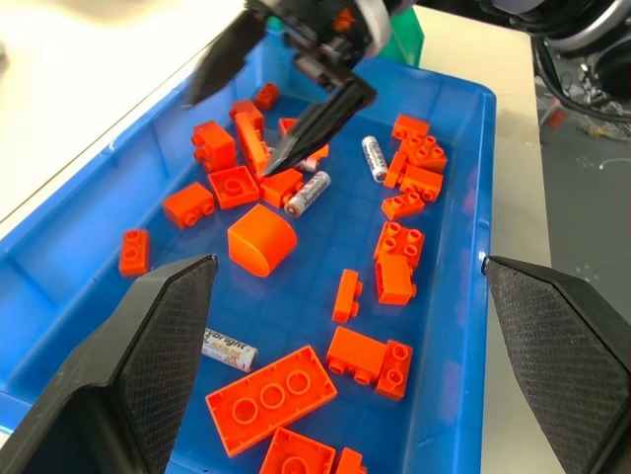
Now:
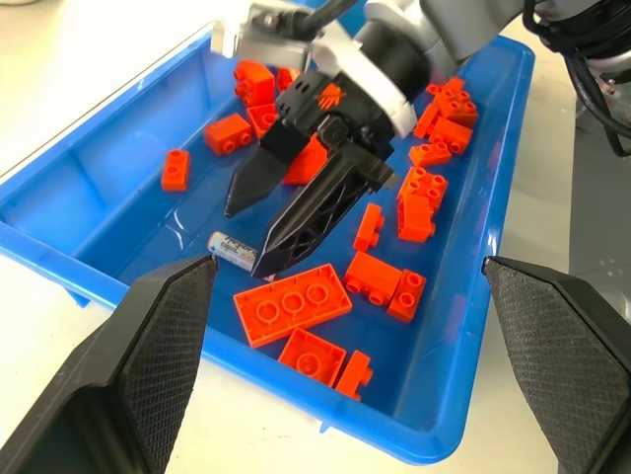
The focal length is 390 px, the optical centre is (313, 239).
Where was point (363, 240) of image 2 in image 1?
[342, 313]
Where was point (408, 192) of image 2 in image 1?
[384, 251]
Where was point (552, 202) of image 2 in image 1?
[531, 243]
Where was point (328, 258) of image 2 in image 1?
[307, 338]
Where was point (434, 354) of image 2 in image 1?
[431, 446]
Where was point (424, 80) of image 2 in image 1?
moved
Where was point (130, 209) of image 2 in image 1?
[85, 303]
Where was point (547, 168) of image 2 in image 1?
[521, 206]
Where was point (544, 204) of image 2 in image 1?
[523, 246]
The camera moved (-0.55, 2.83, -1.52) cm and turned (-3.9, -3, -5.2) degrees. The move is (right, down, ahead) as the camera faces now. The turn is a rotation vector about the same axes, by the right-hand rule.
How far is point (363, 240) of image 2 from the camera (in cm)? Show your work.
Same point in image 1: (342, 313)
Lens distortion: small
With the camera's turn undone = (342, 313) rotated by (3.9, 3, 5.2) degrees = (357, 289)
Disparity in y = 289 - 240 = 49 px
Pixels from centre = 289 - 239 = 50 px
Depth = (focal length * move down - pixels from centre * move ahead) / disparity = (390 * 2.83 - 50 * (-1.52)) / 49 = (1103.7 - (-76)) / 49 = 1179.7 / 49 = 24.1 cm
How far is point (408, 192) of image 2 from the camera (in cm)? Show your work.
Same point in image 1: (384, 251)
Lens distortion: small
With the camera's turn undone = (384, 251) rotated by (3.9, 3, 5.2) degrees = (405, 232)
Disparity in y = 232 - 192 = 40 px
Pixels from centre = 232 - 239 = -7 px
Depth = (focal length * move down - pixels from centre * move ahead) / disparity = (390 * 2.83 - (-7) * (-1.52)) / 40 = (1103.7 - 10.64) / 40 = 1093.06 / 40 = 27.3 cm
